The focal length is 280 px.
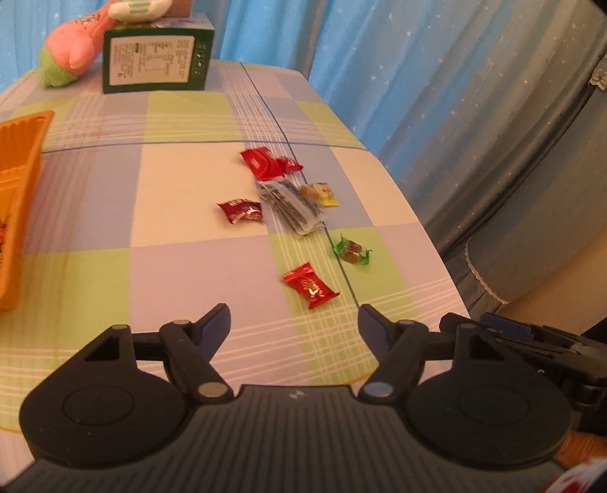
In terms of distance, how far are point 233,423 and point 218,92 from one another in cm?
54.8

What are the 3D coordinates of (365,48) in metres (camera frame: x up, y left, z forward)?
(0.576, -0.207, 0.693)

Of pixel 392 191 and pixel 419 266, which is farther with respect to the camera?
pixel 392 191

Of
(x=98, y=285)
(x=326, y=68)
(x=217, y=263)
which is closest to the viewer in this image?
(x=98, y=285)

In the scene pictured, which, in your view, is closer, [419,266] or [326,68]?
[419,266]

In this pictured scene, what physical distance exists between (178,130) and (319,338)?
33.9 cm

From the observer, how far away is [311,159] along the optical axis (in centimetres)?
41.9

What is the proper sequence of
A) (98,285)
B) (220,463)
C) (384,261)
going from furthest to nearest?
(384,261) → (98,285) → (220,463)

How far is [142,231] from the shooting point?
0.839ft

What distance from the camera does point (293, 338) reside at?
0.241 metres

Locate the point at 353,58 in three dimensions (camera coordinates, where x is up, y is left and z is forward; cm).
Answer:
(55.8, -17.4, 73.2)

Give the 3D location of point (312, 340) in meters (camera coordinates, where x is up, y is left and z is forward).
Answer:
(-0.090, -0.014, 0.245)

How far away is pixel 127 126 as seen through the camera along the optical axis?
1.122 feet

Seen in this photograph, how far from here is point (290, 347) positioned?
23.4 cm

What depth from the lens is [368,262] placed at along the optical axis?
12.75 inches

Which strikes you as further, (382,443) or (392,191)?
(392,191)

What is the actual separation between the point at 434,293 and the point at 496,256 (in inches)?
35.88

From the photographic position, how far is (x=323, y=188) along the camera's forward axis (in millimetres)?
368

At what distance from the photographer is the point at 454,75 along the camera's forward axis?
2.364 ft

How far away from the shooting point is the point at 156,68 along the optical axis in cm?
39.0

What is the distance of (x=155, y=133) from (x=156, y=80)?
0.510 ft

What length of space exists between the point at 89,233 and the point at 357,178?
37.3 centimetres

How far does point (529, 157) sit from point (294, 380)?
125.5cm
